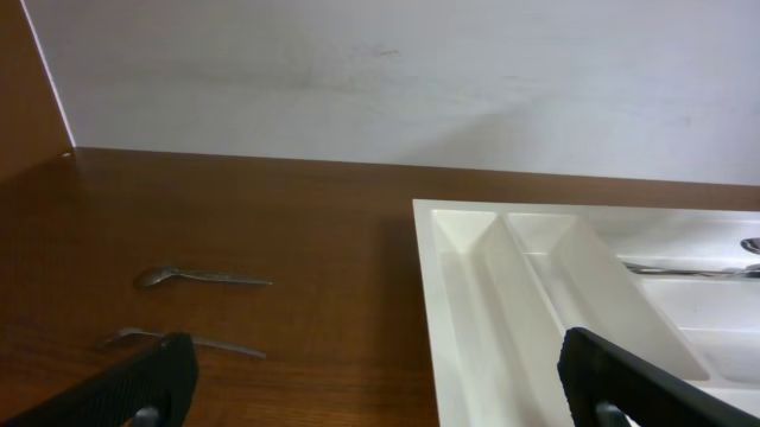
With sorted(objs, key=lambda o: o.x), would the thin metal utensil at (125, 332) appear before or after a detection at the image's centre column?
Before
Would a rightward sideways sweep of the gripper, in the camera's view, be the direction that could clip the thin metal utensil at (125, 332)?
No
